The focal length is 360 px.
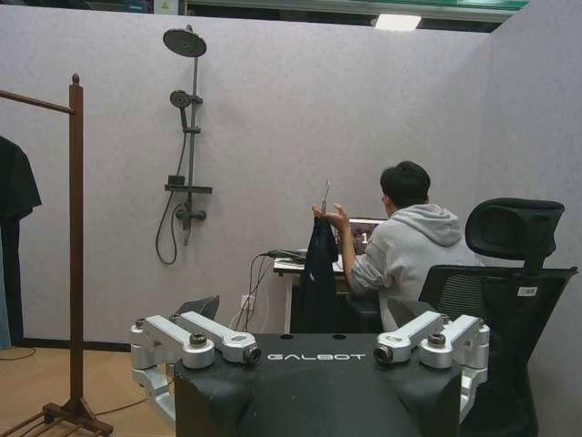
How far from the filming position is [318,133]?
2275 millimetres

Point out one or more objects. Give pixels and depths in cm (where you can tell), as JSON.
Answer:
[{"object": "garment", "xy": [320, 264], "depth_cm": 137.1}, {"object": "counter", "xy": [300, 266]}]

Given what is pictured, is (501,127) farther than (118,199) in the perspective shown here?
No

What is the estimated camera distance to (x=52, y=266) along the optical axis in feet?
7.686

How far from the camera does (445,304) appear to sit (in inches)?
40.15

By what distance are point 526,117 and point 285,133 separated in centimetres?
132.0

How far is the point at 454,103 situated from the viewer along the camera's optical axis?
2.257 metres

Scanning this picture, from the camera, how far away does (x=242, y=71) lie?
2248 mm

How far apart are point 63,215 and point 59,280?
1.468 ft

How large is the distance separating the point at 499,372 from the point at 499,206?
1.999ft

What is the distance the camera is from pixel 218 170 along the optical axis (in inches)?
90.39

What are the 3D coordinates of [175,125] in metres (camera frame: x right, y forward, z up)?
(-0.715, 2.274, 0.613)

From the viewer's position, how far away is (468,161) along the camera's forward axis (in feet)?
7.497

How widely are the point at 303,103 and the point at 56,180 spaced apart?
1673mm

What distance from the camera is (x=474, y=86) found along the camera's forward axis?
2.249m

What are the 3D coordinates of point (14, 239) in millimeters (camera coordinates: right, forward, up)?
(-845, 1095, -58)
